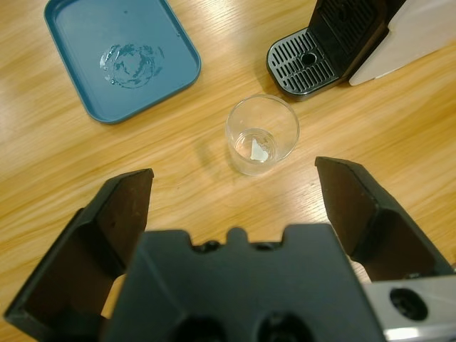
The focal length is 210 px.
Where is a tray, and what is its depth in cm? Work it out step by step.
Position in the image: (127, 51)
Edges: (68, 69), (175, 16)
Apparent size = sqrt((175 - 68)^2 + (69 - 16)^2) = 119 px
Physical size ≈ 17.1 cm
Depth = focal length * physical size / apparent size = 210 * 17.1 / 119 = 30.2 cm
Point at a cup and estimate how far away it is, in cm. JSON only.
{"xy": [261, 128], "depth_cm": 28.5}
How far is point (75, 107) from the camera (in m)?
0.292
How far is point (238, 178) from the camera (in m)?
0.282
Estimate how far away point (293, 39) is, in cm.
28.0
